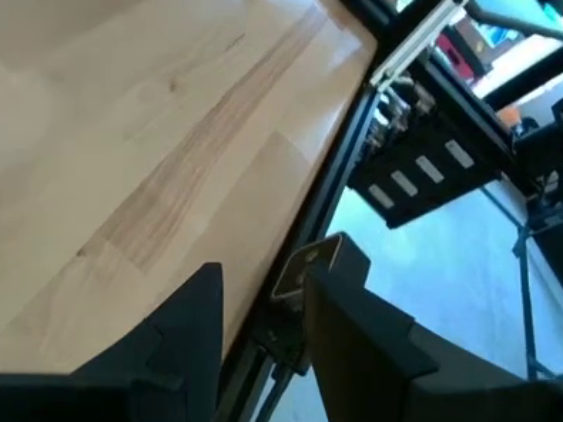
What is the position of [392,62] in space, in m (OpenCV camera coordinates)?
(0.122, -0.167, 0.534)

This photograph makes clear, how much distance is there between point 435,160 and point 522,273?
7.456 feet

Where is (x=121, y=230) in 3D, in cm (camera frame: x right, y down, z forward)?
(-8.6, 1.0, 23.9)

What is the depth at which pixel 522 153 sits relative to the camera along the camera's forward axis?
654 mm

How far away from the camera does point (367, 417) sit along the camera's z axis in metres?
0.07

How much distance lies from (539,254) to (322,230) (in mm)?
2953

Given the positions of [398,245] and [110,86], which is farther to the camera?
[398,245]

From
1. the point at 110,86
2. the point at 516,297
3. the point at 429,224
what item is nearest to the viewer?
the point at 110,86

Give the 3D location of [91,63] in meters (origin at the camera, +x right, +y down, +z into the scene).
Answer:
(-0.120, -0.094, 0.277)

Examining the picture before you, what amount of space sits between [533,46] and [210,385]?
2972 mm

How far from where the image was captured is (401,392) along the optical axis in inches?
2.50

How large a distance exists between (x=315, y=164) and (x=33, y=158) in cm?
22.7

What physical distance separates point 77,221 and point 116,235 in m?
0.02

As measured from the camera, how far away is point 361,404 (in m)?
0.08

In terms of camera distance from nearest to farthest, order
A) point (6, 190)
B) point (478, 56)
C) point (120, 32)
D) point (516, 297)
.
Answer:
point (6, 190), point (120, 32), point (516, 297), point (478, 56)

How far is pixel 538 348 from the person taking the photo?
2.35 m

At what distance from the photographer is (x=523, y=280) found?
2.61 metres

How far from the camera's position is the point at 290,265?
0.930 feet

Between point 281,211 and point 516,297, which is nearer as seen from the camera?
point 281,211

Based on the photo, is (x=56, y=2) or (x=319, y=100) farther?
(x=319, y=100)

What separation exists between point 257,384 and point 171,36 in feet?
0.83

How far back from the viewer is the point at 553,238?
2874 millimetres

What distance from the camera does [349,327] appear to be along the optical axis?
79mm
